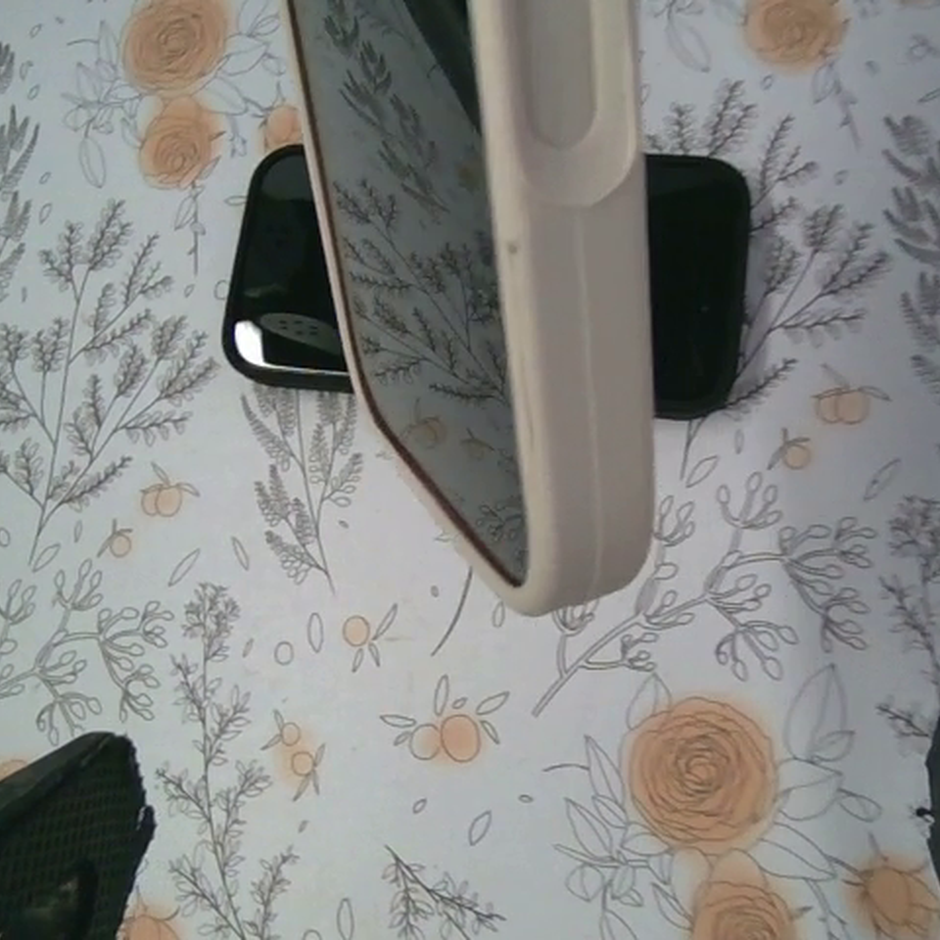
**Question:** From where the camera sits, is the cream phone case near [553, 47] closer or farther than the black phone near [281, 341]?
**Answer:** closer

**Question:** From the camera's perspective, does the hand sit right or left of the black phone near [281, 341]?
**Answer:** right

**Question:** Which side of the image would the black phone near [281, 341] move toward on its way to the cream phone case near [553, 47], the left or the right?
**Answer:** right

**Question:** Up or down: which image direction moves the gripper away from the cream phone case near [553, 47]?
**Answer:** down

